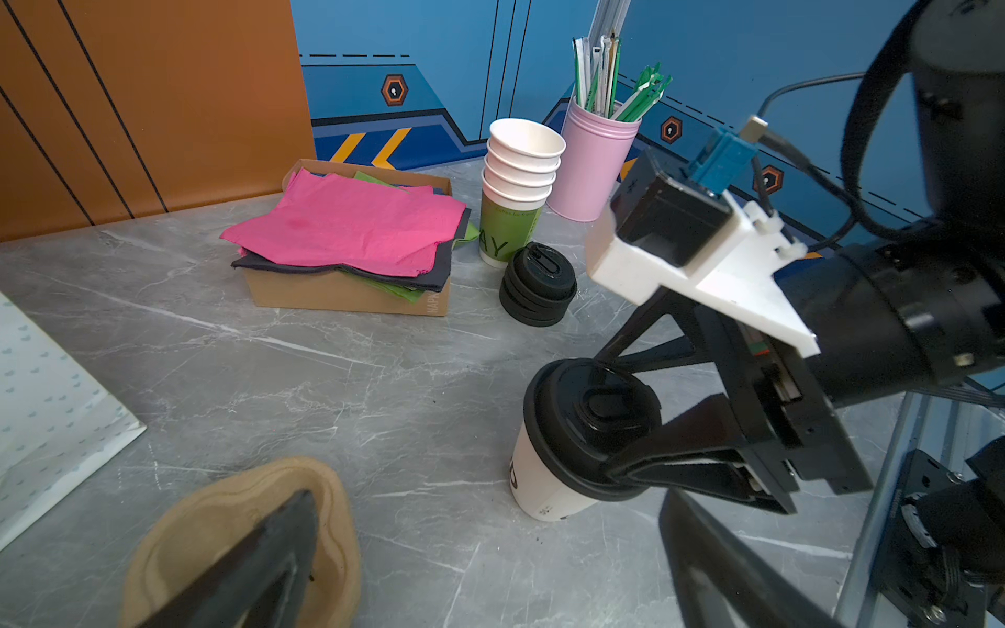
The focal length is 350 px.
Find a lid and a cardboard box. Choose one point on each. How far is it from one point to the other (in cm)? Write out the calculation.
Lid: pixel (591, 408), depth ≈ 21.4 cm
Cardboard box: pixel (330, 291), depth ≈ 37.0 cm
Gap in the image plane ≈ 24.1 cm
Depth gap = 37.0 − 21.4 = 15.6 cm
Straight-line distance = √(gap in the image plane² + depth gap²) = √(24.1² + 15.6²) = 28.7 cm
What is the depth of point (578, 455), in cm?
20.1
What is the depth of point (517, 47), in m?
0.65
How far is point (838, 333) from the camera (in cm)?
14.0
